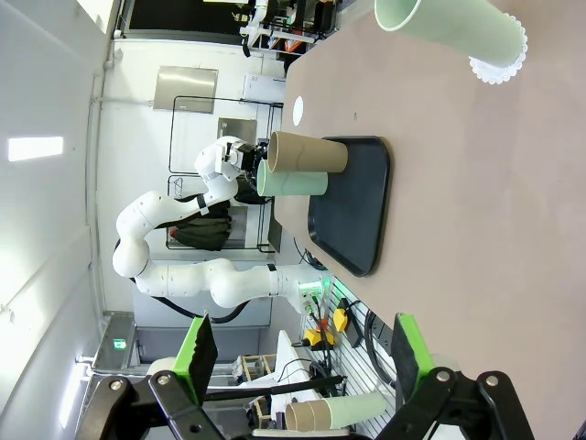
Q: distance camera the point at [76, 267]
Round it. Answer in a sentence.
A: It's about 326 centimeters away.
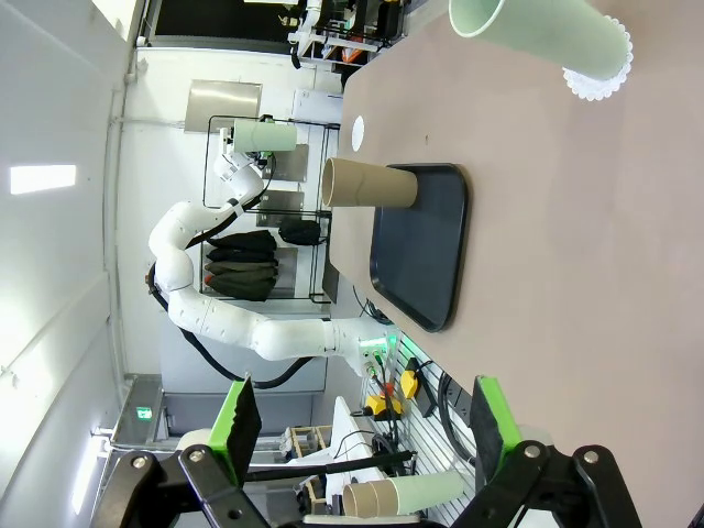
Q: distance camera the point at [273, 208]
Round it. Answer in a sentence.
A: It's about 435 centimeters away.
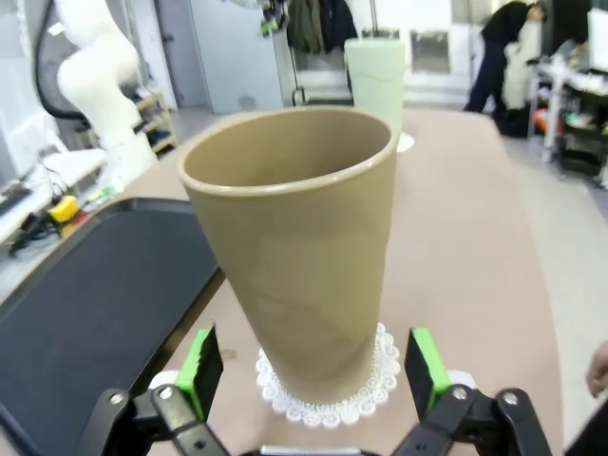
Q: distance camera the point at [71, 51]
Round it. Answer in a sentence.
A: It's about 228 centimeters away.
